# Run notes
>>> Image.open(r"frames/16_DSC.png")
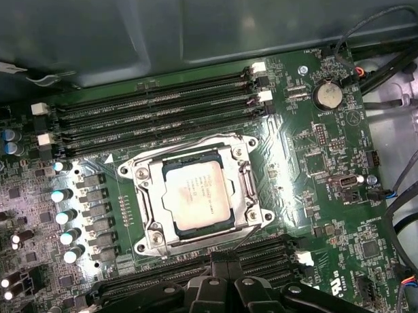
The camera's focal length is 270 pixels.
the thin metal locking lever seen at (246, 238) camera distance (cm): 20
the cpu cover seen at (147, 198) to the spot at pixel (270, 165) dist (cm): 9
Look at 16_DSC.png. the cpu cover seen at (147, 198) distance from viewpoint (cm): 19
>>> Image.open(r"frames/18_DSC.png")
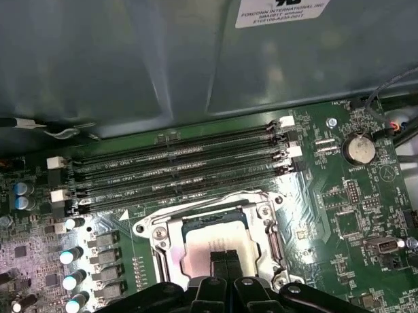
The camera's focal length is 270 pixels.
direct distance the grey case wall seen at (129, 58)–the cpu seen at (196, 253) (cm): 12
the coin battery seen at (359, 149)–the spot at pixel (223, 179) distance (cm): 10
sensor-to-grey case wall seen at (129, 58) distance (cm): 10
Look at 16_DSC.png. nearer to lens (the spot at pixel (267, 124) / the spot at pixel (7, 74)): spot at pixel (7, 74)
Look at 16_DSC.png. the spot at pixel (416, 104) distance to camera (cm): 23
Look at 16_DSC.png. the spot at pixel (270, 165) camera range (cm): 20
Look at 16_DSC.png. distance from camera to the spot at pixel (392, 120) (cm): 23
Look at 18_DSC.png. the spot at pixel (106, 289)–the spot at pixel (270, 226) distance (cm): 11
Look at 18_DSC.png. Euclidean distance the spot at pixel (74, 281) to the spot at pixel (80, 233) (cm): 3
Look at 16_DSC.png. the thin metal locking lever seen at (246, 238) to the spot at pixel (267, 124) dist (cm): 9
